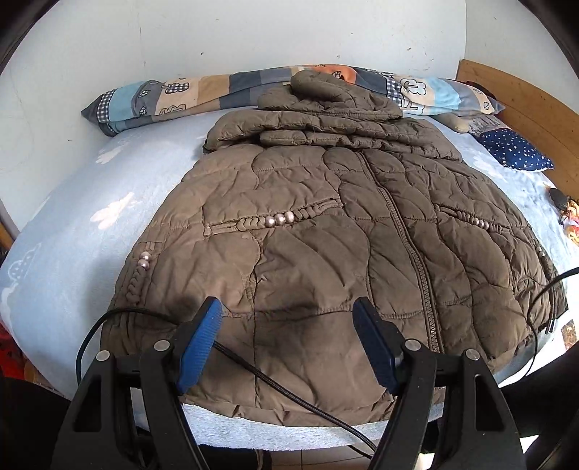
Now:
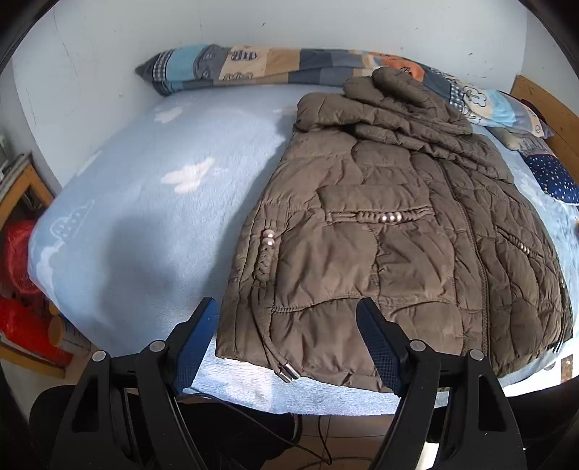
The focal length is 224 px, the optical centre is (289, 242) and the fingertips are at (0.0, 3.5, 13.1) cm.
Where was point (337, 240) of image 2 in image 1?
[206, 253]
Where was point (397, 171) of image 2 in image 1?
[300, 169]
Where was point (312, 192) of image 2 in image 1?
[196, 208]
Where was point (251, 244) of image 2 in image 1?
[128, 267]
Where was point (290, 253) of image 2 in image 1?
[157, 272]
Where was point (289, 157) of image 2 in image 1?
[186, 179]
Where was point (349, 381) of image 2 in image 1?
[240, 413]
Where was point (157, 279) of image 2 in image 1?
[76, 310]
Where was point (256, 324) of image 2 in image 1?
[124, 345]
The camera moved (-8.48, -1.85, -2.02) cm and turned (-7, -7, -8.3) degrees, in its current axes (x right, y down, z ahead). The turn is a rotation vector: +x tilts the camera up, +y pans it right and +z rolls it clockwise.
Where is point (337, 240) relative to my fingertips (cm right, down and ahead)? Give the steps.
Same point in image 1: (206, 253)
Lens distortion: small
Without the rotation = (206, 253) rotated by (7, 7, 8.3) degrees = (237, 216)
Shift in x = 237 − 337 = -100 px
Pixels from centre = 237 − 289 = -52 px
Depth = (focal length × move right − pixels from centre × move ahead) / shift = (224 × (-8.48) − (-52) × (-2.02)) / (-100) = (-1899.52 − 105.04) / (-100) = -2004.56 / (-100) = 20.0 cm
Right of the camera = (x − centre x) × depth / focal length = (337 − 289) × 20.0 / 224 = 4.3 cm
Down from the camera = (y − centre y) × depth / focal length = (240 − 242) × 20.0 / 224 = -0.2 cm
Offset = (right, down, depth) − fingertips = (4.3, -0.2, 20.0) − (0.0, 3.5, 13.1) = (4.3, -3.7, 6.9) cm
Is that point where the fingertips would close? no
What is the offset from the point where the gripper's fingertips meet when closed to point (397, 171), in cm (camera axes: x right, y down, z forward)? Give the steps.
Same point in image 1: (300, 169)
Lens distortion: too large to triangulate
Depth ≈ 26.0 cm
Right of the camera ≈ 14.3 cm
Down from the camera ≈ -9.3 cm
Offset = (right, down, depth) − fingertips = (14.3, -9.3, 26.0) − (0.0, 3.5, 13.1) = (14.3, -12.8, 12.9) cm
Is that point where the fingertips would close? no
